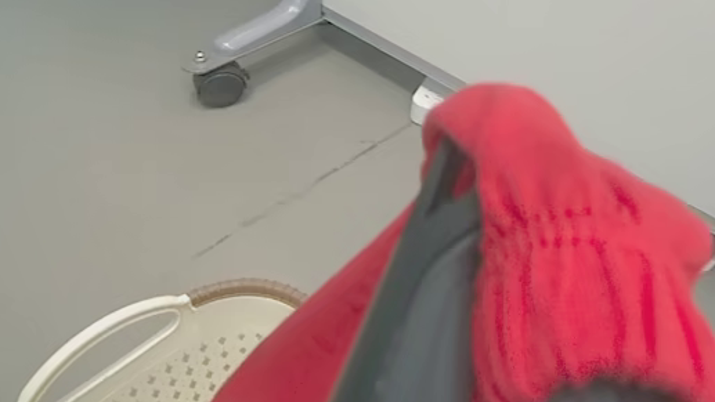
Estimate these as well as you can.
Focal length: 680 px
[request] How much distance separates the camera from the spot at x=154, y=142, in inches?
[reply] Depth: 34.2 in.
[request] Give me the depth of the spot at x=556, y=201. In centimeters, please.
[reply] Maybe 6.8 cm.
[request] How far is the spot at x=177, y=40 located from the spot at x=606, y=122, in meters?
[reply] Around 0.630 m.
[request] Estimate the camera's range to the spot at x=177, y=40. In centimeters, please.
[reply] It's 101.8 cm away.
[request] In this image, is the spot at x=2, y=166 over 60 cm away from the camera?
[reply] yes
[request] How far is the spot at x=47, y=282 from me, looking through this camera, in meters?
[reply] Looks like 0.732 m.
